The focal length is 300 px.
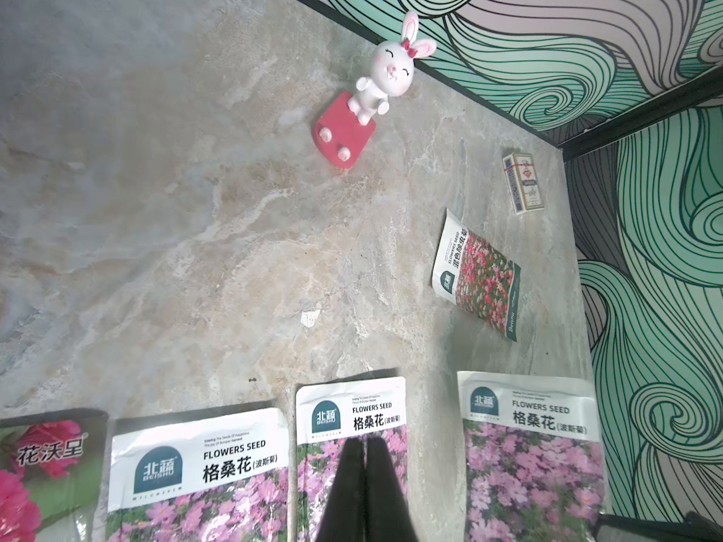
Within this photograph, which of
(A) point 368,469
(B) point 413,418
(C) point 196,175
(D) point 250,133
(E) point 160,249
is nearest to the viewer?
(A) point 368,469

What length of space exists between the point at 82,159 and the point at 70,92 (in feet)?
0.145

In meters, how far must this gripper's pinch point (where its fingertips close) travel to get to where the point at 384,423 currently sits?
0.209

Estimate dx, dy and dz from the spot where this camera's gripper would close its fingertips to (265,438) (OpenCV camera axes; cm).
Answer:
(-7.4, 6.9, 13.6)

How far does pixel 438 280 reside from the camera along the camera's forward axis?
36.4 centimetres

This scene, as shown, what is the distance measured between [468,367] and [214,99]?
14.65 inches

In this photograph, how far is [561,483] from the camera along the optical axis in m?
0.240

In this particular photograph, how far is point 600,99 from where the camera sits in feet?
1.768

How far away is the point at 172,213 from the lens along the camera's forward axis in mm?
229

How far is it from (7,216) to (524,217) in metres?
0.575

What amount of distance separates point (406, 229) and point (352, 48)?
0.663ft

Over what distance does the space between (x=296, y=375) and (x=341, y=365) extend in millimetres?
44

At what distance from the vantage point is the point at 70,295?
0.191 metres

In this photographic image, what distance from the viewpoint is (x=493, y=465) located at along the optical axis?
273 mm

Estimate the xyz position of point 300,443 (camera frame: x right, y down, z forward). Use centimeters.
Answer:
(-5.0, 13.3, 24.6)

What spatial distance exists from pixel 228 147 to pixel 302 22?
164 mm

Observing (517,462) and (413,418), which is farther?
(413,418)

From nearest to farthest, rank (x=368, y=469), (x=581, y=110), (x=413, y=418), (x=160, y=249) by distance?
(x=368, y=469), (x=160, y=249), (x=413, y=418), (x=581, y=110)

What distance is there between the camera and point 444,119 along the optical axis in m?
0.419

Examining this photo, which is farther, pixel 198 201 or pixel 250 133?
pixel 250 133

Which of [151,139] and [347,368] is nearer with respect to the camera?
[151,139]

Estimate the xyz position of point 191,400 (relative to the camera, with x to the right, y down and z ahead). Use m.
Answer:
(-0.121, 0.087, 0.216)

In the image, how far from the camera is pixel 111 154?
21.5 cm

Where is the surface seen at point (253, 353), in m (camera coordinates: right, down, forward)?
(-0.086, 0.062, 0.243)

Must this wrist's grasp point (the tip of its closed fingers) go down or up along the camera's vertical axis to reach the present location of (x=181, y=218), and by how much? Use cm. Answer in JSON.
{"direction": "up", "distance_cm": 8.9}

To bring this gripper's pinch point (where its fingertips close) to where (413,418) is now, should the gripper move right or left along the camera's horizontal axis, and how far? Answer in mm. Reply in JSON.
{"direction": "right", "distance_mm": 54}

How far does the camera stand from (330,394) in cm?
26.8
